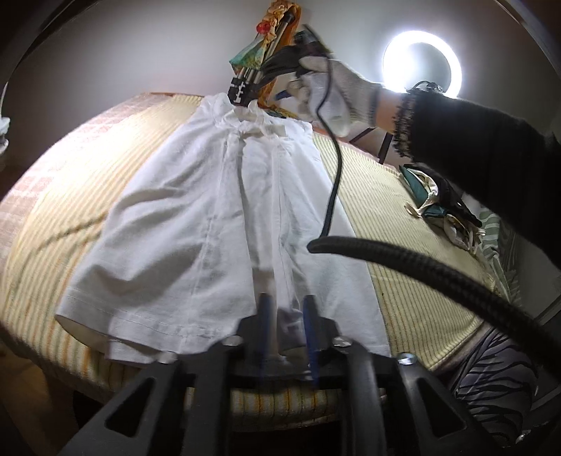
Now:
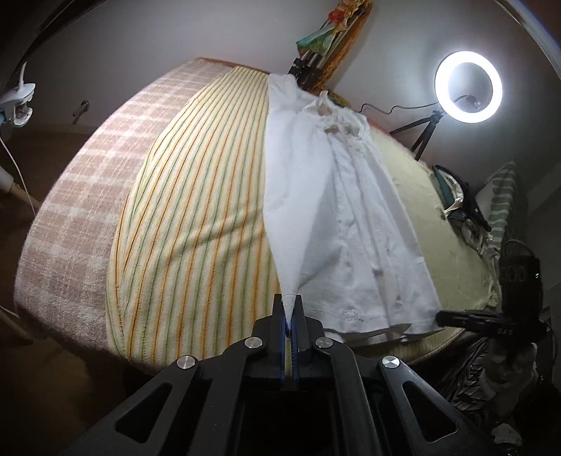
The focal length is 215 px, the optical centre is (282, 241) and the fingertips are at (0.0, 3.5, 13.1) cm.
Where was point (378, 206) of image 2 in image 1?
[291, 197]
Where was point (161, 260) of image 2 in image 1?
[34, 249]
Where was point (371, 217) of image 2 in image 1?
[271, 208]
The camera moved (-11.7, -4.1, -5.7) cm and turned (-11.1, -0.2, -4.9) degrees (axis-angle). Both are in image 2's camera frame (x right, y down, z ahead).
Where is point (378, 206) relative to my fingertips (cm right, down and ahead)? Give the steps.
Match in image 1: (291, 197)
Lens distortion: too large to triangulate
Depth by eye ≈ 27.8 cm
Right of the camera ≈ 13.5 cm
Down from the camera ≈ -4.9 cm
From the fingertips = (right, down, depth) - fingertips = (13.5, -4.9, 27.8) - (0.0, 3.5, 13.1) = (13.5, -8.4, 14.7) cm
Is that point where the fingertips would close? no
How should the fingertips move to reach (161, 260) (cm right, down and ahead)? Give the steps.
Match in image 1: (34, 249)
Lens distortion: too large to triangulate
Depth by eye ≈ 13.9 cm
Right of the camera ≈ -8.8 cm
Down from the camera ≈ 1.4 cm
From the fingertips = (right, down, depth) - fingertips = (-8.8, 1.4, 13.9) - (0.0, 3.5, 13.1) = (-8.8, -2.1, 0.8) cm
Is that point where the fingertips would close? no
